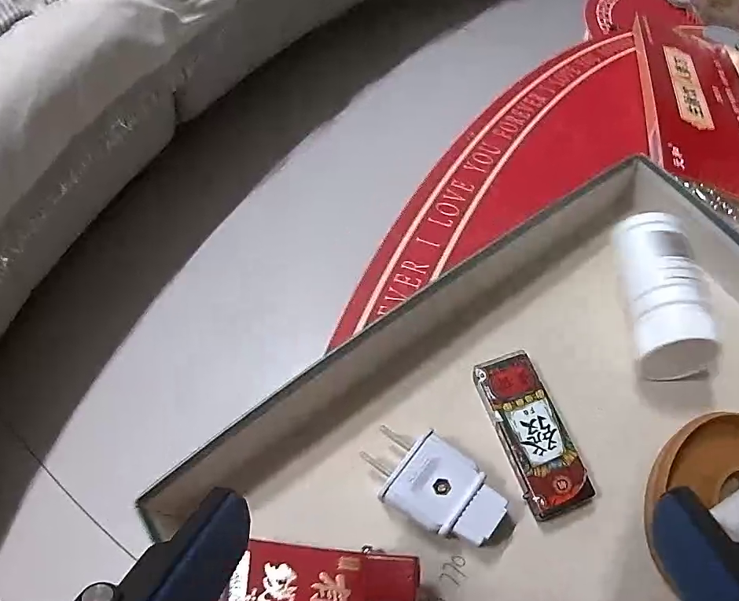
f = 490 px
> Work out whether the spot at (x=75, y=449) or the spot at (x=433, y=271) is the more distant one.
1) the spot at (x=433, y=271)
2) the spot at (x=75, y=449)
2) the spot at (x=75, y=449)
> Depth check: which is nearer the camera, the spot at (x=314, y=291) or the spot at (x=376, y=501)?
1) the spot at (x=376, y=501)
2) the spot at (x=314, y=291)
1) the spot at (x=376, y=501)
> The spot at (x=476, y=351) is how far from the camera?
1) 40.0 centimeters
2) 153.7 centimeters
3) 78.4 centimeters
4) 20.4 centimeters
4) 20.4 centimeters
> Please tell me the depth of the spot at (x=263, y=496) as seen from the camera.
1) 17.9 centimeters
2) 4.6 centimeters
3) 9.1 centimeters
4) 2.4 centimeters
1) 17.9 centimeters
